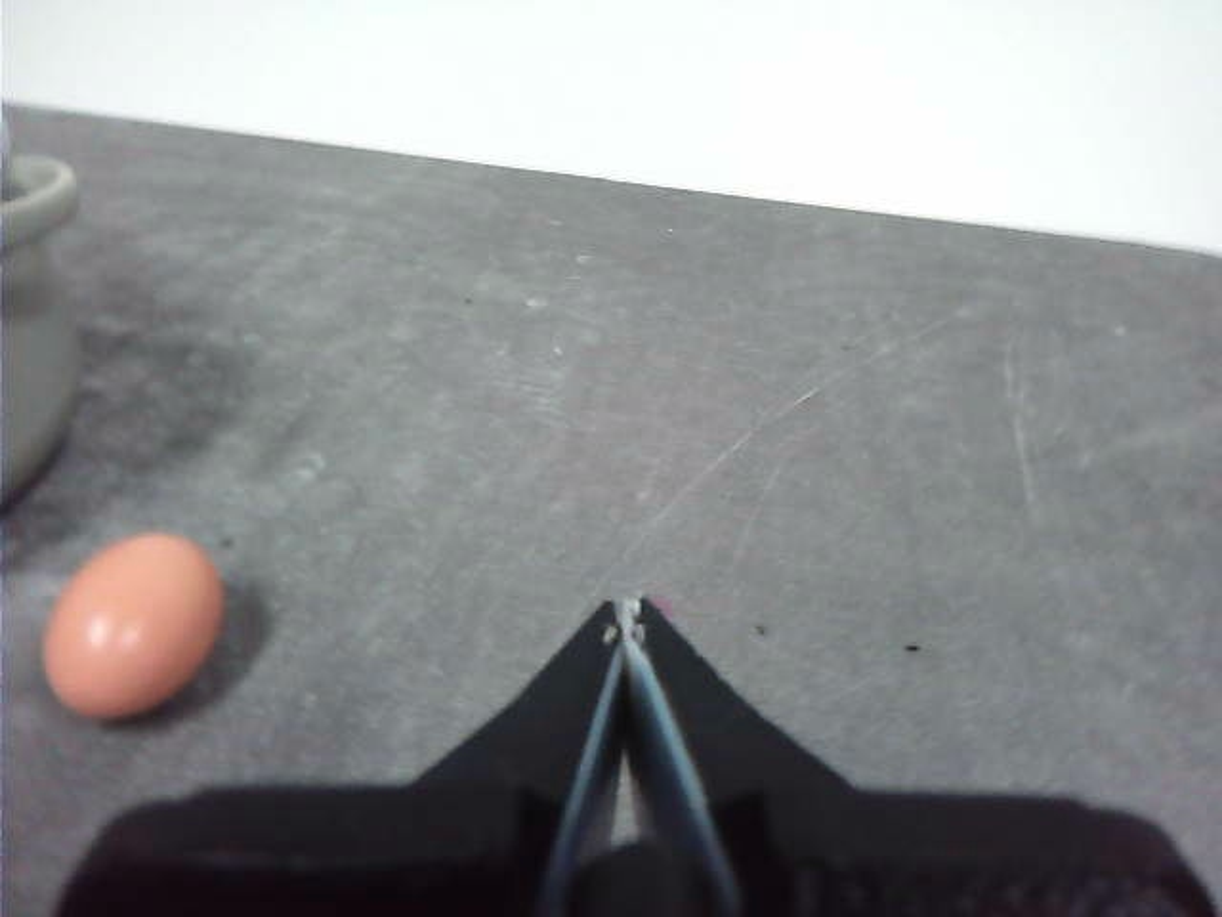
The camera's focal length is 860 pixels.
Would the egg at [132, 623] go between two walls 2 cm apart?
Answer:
Nope.
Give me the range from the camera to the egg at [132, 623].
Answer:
9.4 in.
